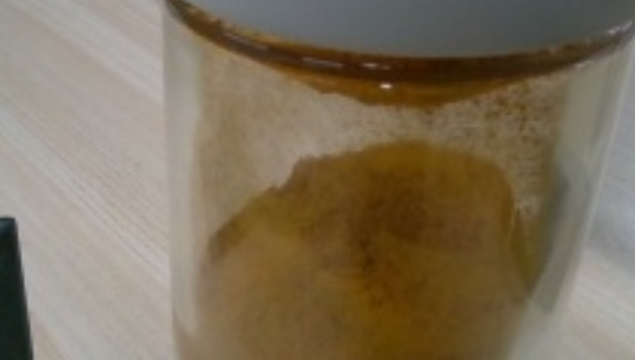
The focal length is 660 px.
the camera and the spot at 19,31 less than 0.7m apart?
yes
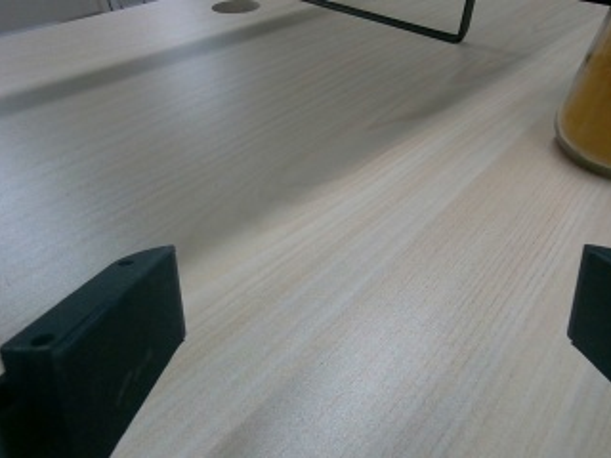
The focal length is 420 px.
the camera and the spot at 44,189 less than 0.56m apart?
yes
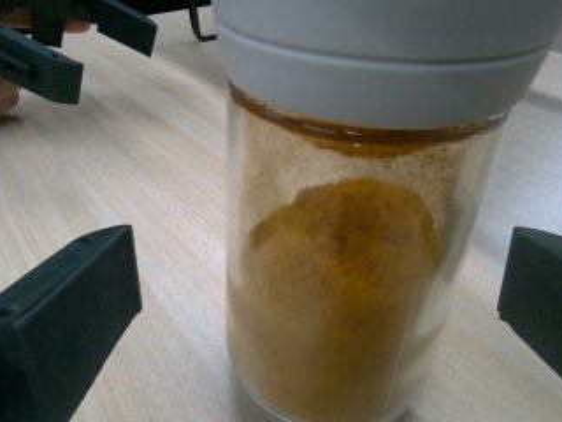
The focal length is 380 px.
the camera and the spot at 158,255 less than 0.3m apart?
yes
